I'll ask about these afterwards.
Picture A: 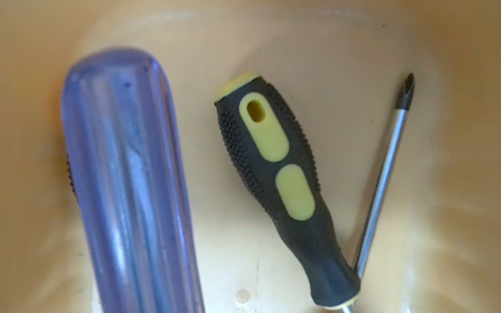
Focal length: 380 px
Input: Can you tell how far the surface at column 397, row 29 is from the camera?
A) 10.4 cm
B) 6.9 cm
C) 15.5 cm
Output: C
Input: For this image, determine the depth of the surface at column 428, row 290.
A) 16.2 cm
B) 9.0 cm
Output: A
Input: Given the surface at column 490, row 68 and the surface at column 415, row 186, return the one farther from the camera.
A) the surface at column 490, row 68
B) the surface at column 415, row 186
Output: B
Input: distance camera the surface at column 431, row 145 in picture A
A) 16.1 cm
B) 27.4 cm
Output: A
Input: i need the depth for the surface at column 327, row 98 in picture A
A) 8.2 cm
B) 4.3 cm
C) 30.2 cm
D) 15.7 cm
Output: D
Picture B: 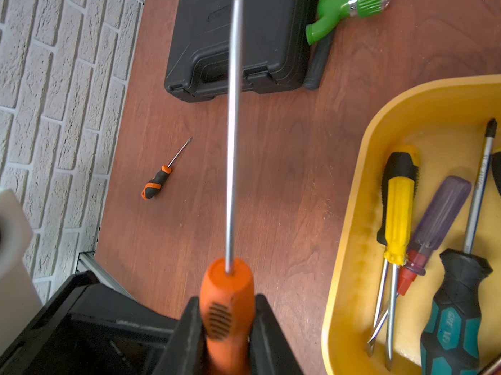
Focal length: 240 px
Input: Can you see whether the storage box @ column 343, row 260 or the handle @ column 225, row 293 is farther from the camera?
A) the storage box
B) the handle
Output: A
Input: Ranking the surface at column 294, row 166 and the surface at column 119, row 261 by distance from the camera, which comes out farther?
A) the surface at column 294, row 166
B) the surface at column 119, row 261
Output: B
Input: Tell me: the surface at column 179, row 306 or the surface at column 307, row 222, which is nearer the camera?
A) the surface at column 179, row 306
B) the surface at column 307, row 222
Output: B
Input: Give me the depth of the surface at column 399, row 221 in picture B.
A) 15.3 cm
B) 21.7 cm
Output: B
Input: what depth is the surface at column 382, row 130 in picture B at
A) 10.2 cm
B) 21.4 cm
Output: B
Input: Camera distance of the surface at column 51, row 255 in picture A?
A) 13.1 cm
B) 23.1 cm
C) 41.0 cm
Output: A
